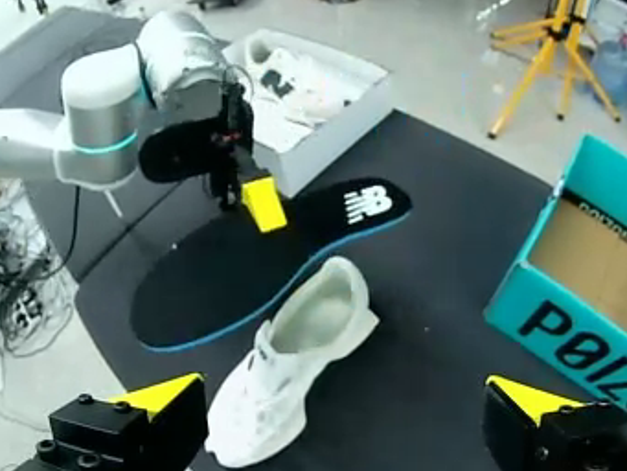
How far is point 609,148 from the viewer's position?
44.4 cm

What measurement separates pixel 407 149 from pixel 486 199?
17.2 centimetres

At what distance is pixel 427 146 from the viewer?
68.3 cm

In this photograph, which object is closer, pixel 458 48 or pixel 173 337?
pixel 173 337

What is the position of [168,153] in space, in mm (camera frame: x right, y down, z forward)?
(-132, -74, 330)

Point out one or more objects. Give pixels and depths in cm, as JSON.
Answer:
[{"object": "shoe", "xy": [287, 356], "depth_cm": 35.2}]

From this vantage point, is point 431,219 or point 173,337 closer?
point 173,337

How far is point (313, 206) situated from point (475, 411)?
336 mm

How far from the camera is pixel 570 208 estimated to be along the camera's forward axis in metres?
0.557

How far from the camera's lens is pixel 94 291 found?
0.608m

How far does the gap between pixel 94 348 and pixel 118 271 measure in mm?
1026

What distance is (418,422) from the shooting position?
0.433 m

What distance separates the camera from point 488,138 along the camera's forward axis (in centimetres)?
172.2

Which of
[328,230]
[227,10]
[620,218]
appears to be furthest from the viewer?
[227,10]

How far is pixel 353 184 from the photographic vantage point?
0.351 metres

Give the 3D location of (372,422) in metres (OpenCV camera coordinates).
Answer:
(0.070, 0.232, 0.442)

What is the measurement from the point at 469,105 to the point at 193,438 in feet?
6.938

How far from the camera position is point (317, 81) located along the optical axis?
0.709 m
